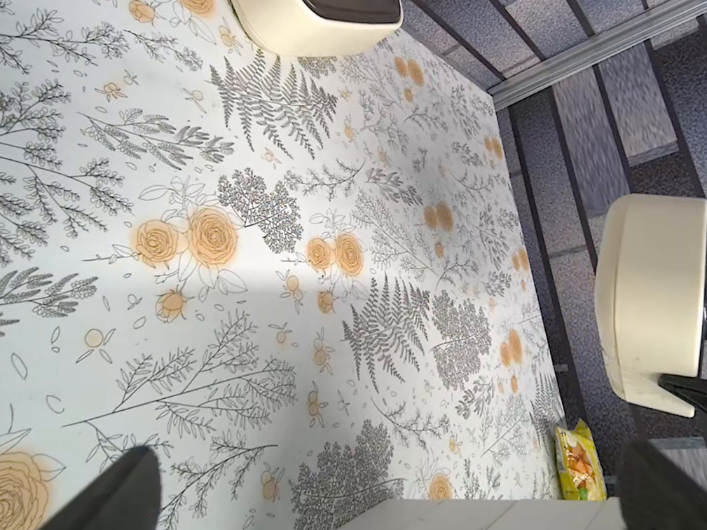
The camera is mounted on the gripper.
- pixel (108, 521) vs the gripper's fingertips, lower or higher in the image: Lower.
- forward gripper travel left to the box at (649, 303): 21.1 centimetres.
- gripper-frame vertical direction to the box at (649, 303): Down.
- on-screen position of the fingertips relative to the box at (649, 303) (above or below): Below.
